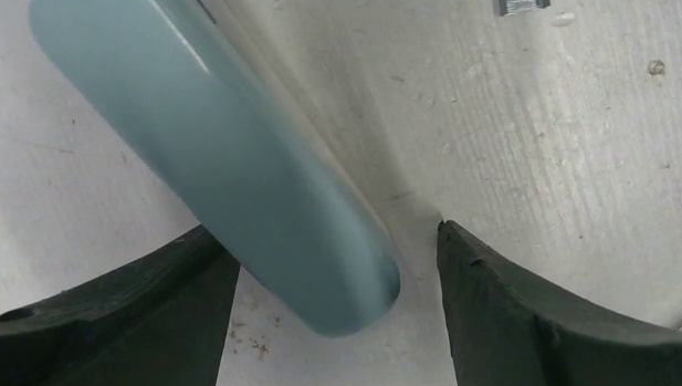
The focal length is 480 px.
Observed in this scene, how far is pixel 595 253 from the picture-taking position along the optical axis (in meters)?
0.153

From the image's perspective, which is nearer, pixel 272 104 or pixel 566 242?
pixel 272 104

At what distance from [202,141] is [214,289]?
44 millimetres

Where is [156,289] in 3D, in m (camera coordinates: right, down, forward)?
(-0.034, 0.018, 0.090)

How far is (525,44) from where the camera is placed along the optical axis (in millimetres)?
139

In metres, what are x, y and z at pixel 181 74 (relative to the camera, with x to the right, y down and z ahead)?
(-0.031, -0.023, 0.092)

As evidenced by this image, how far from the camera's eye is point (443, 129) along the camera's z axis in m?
0.145

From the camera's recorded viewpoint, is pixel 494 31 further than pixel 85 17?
Yes

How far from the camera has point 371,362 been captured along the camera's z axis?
163 mm

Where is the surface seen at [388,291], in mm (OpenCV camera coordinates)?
(12, 24, 119)

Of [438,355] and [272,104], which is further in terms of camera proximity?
[438,355]

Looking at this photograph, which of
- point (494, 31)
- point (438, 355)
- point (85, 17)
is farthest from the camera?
point (438, 355)

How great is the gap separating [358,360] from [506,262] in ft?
0.254

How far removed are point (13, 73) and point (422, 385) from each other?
16.4 cm

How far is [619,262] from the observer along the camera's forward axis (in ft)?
0.503

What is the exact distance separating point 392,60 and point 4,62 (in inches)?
4.60

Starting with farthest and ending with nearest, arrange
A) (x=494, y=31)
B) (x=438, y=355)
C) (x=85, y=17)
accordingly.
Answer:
(x=438, y=355)
(x=494, y=31)
(x=85, y=17)

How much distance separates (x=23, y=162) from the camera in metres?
0.150

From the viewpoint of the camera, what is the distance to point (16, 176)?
0.151 m

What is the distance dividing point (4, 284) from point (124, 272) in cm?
9.2

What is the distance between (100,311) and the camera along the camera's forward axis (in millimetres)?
77

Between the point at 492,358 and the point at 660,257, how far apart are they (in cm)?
9.9

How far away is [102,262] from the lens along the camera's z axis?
157 mm
